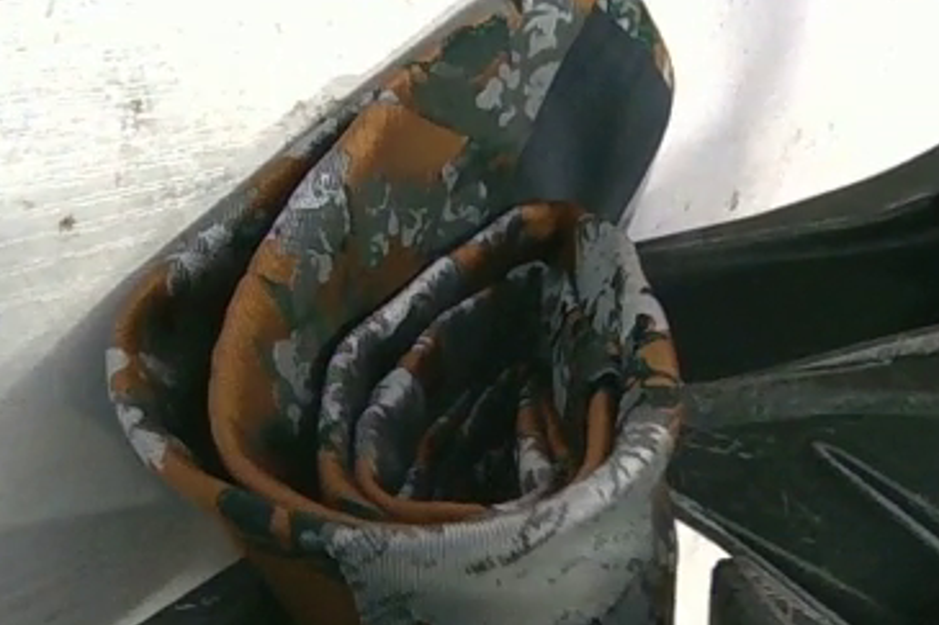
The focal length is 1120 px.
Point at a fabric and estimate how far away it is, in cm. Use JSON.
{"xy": [392, 358], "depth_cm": 15.3}
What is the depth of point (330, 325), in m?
0.149
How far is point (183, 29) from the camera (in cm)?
13.0
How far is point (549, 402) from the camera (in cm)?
15.8
